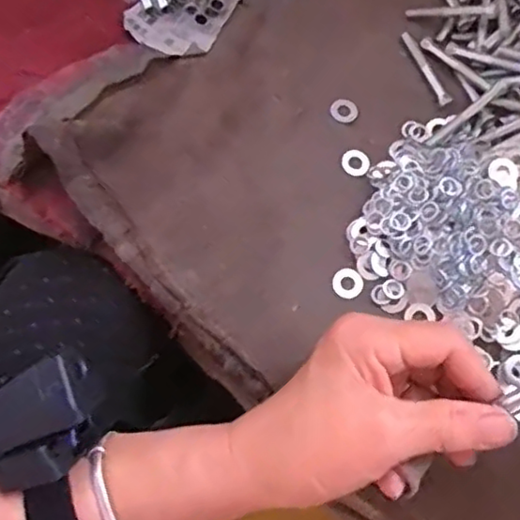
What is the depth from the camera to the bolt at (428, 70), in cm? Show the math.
Edges: (403, 33), (448, 105)
True size across the line of sight ~ 5.3 cm
Apparent size = sqrt((448 - 403)**2 + (105 - 33)**2) = 85 px
Focal length ~ 640 px
Distance = focal length * true size / apparent size = 640 * 5.3 / 85 = 39.9 cm
